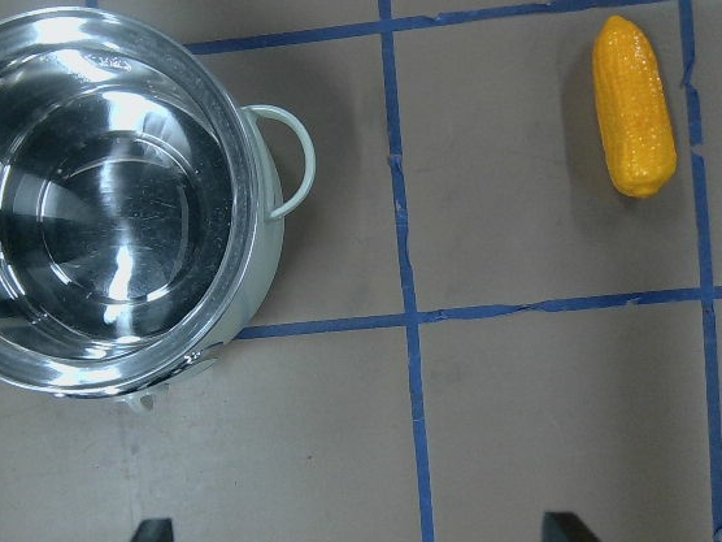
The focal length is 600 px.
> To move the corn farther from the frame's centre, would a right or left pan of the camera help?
Left.
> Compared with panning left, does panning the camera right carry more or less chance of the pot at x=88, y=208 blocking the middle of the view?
Less.
